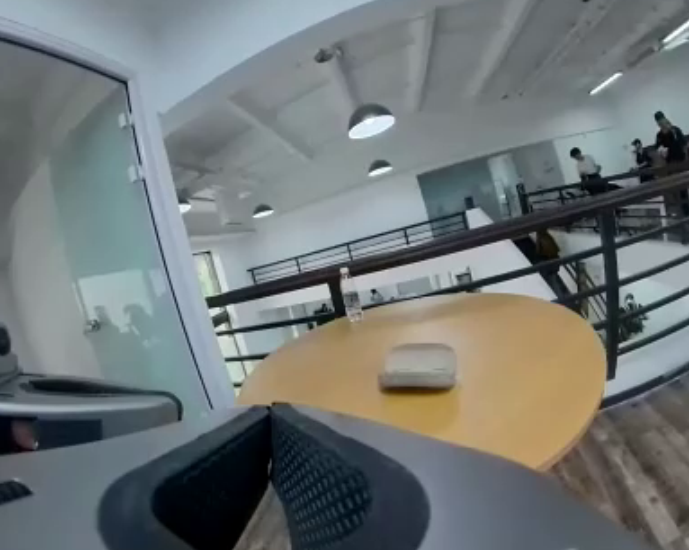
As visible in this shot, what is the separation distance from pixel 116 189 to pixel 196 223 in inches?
119.21

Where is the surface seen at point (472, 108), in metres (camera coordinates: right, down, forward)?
(2.403, -2.896, 4.407)

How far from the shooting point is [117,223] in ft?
3.167

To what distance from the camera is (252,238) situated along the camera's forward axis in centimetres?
535.3

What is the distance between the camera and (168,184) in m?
1.114

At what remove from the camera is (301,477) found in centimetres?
8.3

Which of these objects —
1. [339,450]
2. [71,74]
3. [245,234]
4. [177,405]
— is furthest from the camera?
[245,234]

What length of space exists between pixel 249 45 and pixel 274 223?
173.79 inches

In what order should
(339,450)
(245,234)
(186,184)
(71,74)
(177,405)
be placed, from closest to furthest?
(339,450) < (177,405) < (71,74) < (186,184) < (245,234)

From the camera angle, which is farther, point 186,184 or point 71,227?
point 186,184

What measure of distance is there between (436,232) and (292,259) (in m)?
2.802

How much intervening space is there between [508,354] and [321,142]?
4.975 metres

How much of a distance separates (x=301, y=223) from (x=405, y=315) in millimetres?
4538

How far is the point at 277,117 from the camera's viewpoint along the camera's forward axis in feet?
11.498

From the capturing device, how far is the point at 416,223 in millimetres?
5117

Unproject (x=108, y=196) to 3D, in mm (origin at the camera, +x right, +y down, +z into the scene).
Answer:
(-1079, -376, 937)

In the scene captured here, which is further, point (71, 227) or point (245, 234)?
point (245, 234)

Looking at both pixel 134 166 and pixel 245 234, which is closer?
pixel 134 166

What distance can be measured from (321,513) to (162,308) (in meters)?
1.305

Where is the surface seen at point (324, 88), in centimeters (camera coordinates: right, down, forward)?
(-16.2, -251.8, 327.9)

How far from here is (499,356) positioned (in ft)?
2.011

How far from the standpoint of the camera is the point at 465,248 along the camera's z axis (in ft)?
3.787

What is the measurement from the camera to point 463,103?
441.8 centimetres
